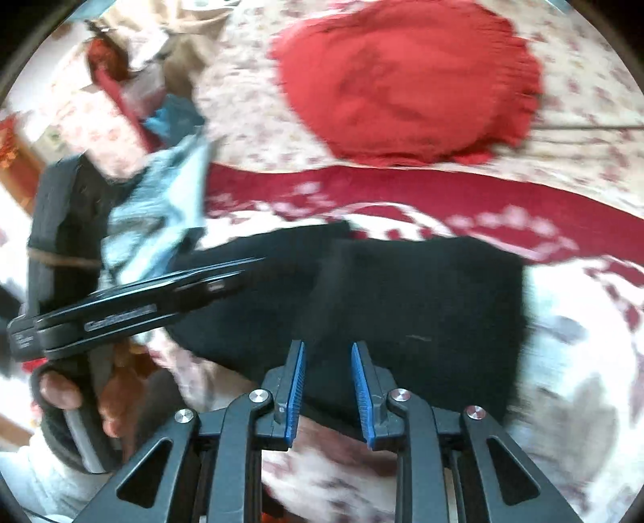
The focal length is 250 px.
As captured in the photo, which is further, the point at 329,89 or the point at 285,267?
the point at 329,89

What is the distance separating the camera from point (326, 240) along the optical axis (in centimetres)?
24.0

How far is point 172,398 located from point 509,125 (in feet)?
2.032

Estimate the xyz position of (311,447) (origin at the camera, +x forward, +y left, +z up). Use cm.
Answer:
(16.2, 1.0, -12.4)

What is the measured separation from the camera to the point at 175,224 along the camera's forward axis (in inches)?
18.17

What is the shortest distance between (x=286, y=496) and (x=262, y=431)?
0.172 meters

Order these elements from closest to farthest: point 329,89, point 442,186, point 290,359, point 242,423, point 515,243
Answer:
point 242,423, point 290,359, point 515,243, point 442,186, point 329,89

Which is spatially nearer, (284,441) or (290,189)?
(284,441)

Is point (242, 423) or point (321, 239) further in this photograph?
point (321, 239)

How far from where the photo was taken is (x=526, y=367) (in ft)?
0.372

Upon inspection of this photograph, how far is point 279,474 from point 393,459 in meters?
0.107

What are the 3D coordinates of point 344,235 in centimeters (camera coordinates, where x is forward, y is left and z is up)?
(23.9, -2.0, 4.9)

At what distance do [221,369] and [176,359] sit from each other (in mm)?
121

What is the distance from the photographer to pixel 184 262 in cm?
35.3

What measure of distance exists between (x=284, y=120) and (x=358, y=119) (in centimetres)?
27.2

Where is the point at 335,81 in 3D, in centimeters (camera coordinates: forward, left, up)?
(27.0, -1.6, 29.6)

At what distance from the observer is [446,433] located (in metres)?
0.061

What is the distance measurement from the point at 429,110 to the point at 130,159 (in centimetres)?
157.8

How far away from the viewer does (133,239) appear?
0.406 m

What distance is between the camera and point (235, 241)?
310 millimetres

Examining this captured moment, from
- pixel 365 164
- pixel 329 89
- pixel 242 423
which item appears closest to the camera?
pixel 242 423

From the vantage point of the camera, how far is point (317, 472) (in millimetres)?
151

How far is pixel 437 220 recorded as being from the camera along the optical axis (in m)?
0.213
